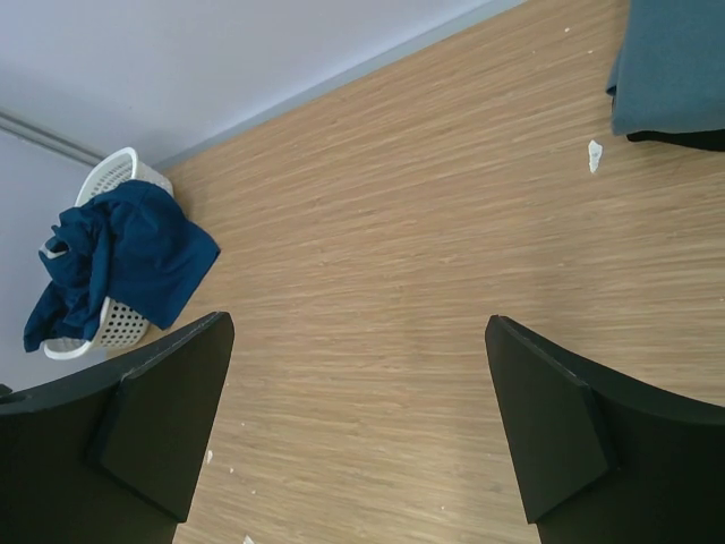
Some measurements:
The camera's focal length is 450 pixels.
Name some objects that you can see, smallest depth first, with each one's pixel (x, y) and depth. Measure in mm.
1. gray blue cloth: [667, 75]; 236 mm
2. white paper scrap: [595, 150]; 359 mm
3. dark blue cloth: [131, 244]; 644 mm
4. white plastic laundry basket: [120, 326]; 666 mm

